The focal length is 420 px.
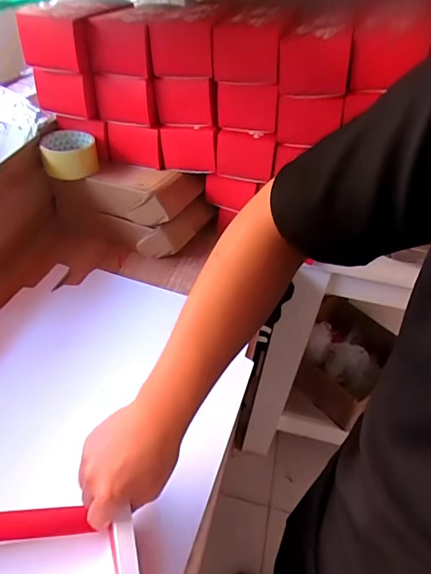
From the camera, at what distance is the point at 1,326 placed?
1.975 ft

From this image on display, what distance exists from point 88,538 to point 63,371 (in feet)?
0.927

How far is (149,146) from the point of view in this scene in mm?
693

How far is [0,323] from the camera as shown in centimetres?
60.3

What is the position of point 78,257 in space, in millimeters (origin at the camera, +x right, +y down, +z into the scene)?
(-258, -55, 787)

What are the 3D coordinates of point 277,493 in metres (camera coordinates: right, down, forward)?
(0.184, 0.609, 1.235)

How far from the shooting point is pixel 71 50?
21.15 inches

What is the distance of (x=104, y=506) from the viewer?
343 mm

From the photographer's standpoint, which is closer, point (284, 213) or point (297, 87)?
point (284, 213)

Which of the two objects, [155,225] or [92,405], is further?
[155,225]

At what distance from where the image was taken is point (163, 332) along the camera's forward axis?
64.9 centimetres

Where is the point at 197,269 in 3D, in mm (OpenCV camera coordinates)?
(-33, -31, 743)

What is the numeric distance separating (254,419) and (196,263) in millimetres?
630

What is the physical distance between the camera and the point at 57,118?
0.653m

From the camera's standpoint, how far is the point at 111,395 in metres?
0.623

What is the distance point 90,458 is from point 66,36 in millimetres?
485

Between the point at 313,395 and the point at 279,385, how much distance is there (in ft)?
0.351

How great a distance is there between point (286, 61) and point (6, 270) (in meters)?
0.555

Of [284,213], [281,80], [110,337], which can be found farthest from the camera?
[110,337]

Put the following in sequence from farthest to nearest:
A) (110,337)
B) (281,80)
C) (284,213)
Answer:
(110,337), (281,80), (284,213)

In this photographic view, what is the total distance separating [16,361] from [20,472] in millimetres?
149

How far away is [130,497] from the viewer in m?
0.348

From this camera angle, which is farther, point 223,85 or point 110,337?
point 110,337
